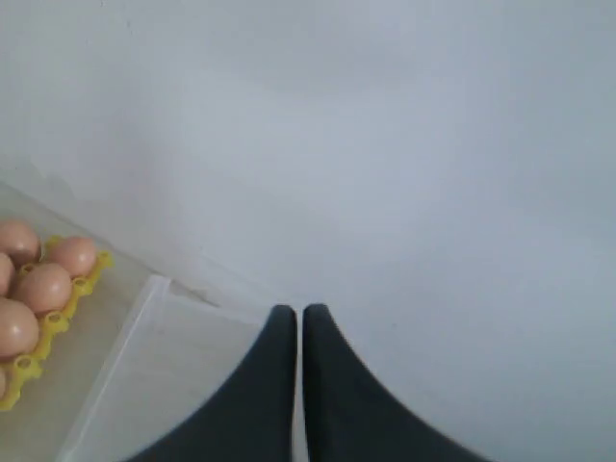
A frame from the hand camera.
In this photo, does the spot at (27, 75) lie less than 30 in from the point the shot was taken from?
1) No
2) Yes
2
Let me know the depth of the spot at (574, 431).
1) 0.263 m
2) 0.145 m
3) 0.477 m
3
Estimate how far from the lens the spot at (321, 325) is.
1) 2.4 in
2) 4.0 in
2
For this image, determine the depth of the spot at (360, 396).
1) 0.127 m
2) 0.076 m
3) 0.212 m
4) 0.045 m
2
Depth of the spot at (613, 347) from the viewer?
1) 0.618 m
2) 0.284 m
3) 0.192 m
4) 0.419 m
4
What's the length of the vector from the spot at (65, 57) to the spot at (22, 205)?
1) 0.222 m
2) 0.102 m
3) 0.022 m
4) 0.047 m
1
